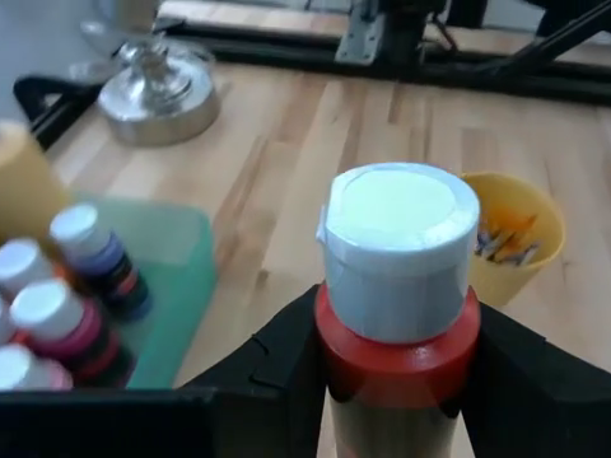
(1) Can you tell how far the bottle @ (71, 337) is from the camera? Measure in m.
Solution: Maybe 0.23m.
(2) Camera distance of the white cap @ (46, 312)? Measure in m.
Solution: I'd estimate 0.21m.
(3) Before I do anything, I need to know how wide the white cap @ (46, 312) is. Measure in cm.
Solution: It measures about 3cm.
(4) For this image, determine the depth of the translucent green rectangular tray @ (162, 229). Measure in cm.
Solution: 32cm, roughly.
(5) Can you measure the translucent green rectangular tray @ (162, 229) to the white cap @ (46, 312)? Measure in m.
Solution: Around 0.12m.
